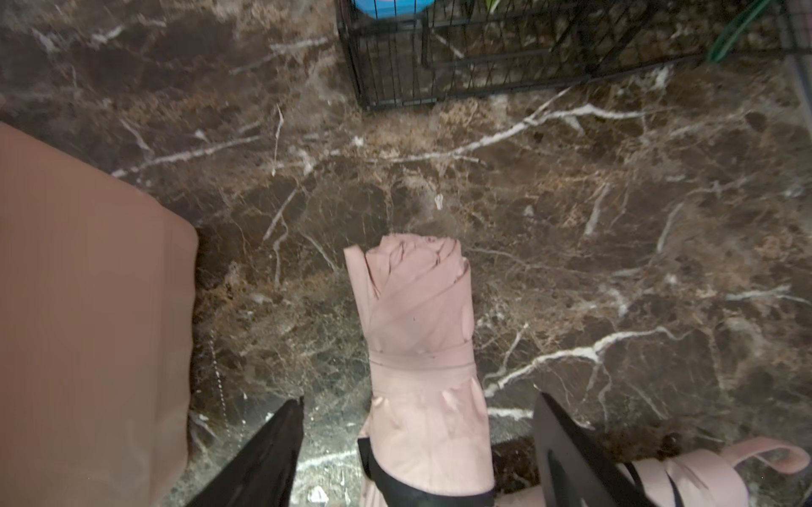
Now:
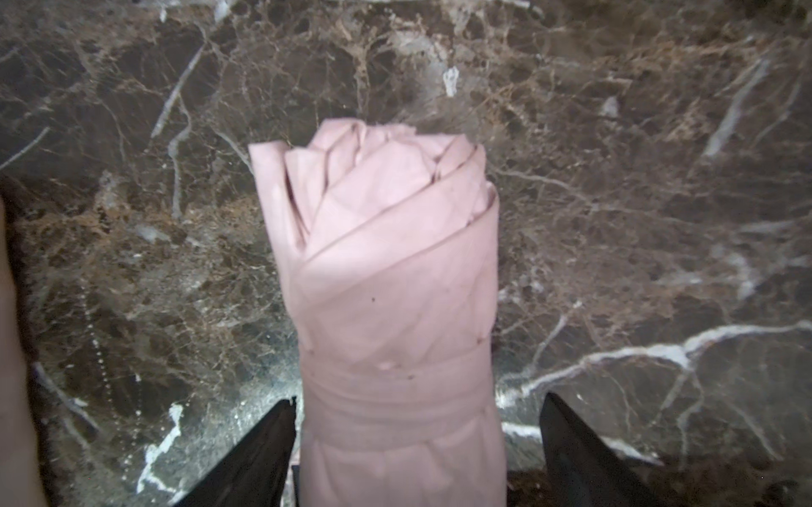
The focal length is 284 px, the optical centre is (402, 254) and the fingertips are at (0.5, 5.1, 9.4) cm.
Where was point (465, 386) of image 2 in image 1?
[461, 362]
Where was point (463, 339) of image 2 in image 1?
[457, 338]
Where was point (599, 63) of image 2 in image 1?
[519, 188]
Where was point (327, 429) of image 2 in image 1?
[392, 387]
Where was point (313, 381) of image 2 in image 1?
[382, 364]
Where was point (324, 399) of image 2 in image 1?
[389, 372]
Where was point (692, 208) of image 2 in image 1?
[583, 263]
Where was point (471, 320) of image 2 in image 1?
[460, 329]
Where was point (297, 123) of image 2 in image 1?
[351, 228]
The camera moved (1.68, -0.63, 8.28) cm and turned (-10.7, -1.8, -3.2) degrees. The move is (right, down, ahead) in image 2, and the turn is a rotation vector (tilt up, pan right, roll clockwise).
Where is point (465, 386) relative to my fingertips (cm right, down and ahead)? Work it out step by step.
Match in image 1: (461, 362)
Lens distortion: small
Without the rotation = (461, 362) rotated by (10.7, 1.8, 3.2) degrees = (463, 308)
Disparity in y = 308 − 386 = -78 px
Pixels from centre = 308 − 254 = 54 px
Depth = (focal length × move down − pixels from centre × move ahead) ÷ disparity = (284 × (-0.63) − 54 × 8.28) ÷ (-78) = (-178.92 − 447.12) ÷ (-78) = -626.04 ÷ (-78) = 8.0 cm
Right of the camera ≈ 1.8 cm
Down from the camera ≈ 3.5 cm
From the fingertips = (right, down, depth) − fingertips = (1.8, 3.5, 8.0) − (0.5, 5.1, 9.4) = (1.3, -1.6, -1.4) cm
Would the fingertips close on that exact spot? no
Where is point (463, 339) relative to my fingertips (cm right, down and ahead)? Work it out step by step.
Match in image 1: (457, 338)
Lens distortion: small, but non-square pixels can throw off triangulation
Depth ≈ 7.6 cm
Right of the camera ≈ 1.6 cm
Down from the camera ≈ 2.1 cm
From the fingertips = (right, down, depth) − fingertips = (1.6, 2.1, 7.6) − (0.5, 5.1, 9.4) = (1.1, -3.0, -1.8) cm
Would the fingertips close on that exact spot? no
